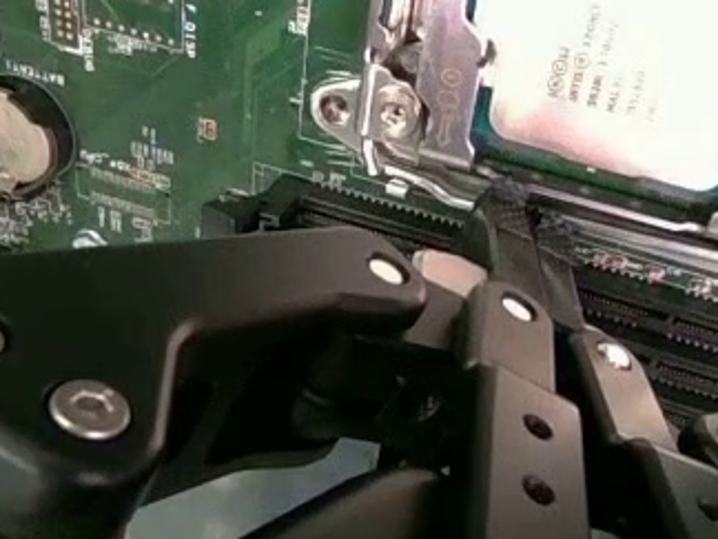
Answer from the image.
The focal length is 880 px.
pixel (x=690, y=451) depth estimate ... 4 in.
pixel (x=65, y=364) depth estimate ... 3 in.
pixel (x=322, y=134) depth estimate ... 6 in.
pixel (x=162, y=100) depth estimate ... 7 in.
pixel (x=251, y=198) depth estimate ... 6 in.
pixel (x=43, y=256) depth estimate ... 3 in.
